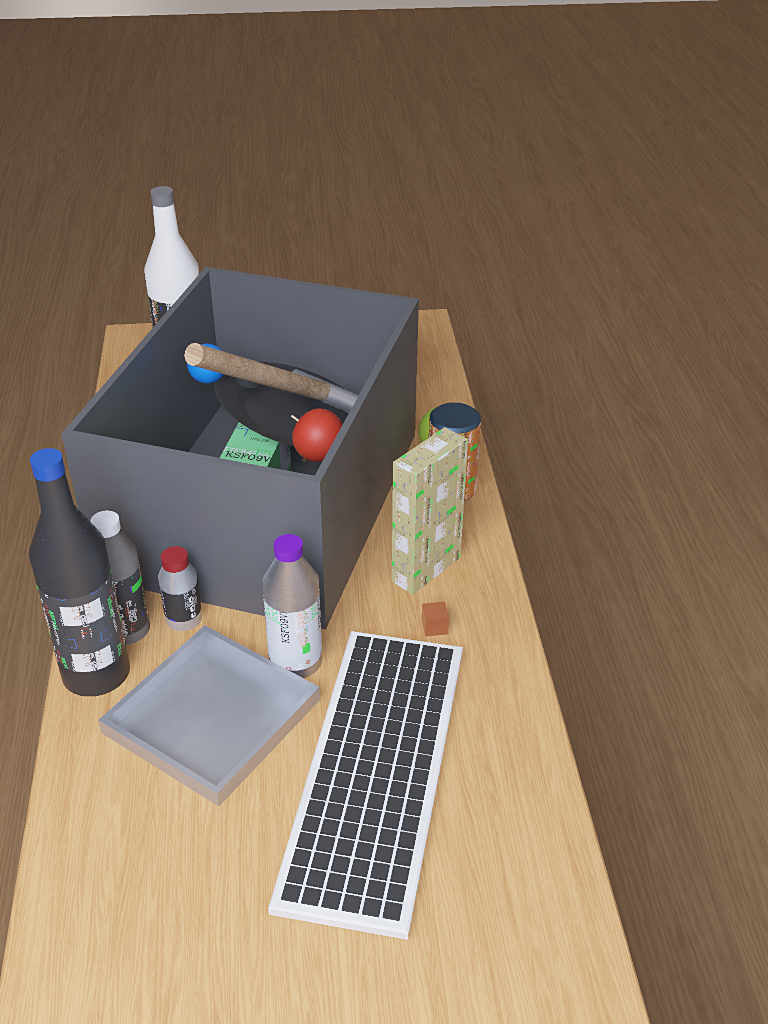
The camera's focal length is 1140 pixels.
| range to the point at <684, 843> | 192 centimetres |
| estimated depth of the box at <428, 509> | 131 centimetres |
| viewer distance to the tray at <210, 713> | 123 centimetres |
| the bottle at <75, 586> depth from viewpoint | 115 centimetres |
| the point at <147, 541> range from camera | 132 centimetres |
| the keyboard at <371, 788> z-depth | 114 centimetres |
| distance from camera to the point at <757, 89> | 463 centimetres |
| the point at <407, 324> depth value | 145 centimetres |
